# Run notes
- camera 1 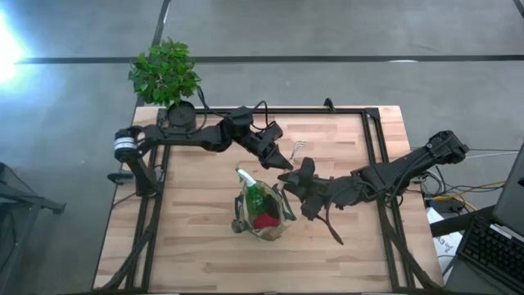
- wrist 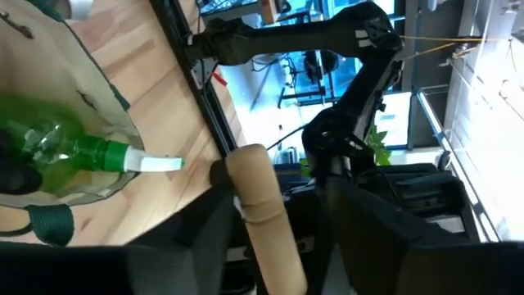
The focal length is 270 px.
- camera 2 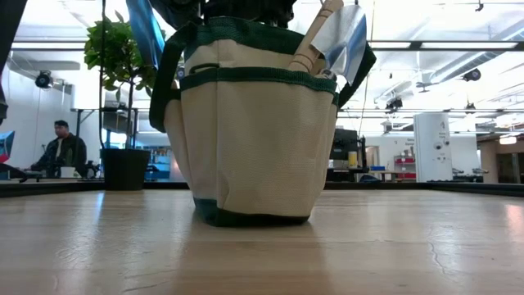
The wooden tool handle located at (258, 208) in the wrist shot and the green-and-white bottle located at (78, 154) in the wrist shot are 8.8 in apart.
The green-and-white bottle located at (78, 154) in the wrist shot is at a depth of 9.7 in.
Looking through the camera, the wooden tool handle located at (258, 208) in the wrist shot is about 4.0 in away.
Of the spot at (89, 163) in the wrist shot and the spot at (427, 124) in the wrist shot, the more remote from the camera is the spot at (427, 124) in the wrist shot.
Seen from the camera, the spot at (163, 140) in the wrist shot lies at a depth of 20.7 in.
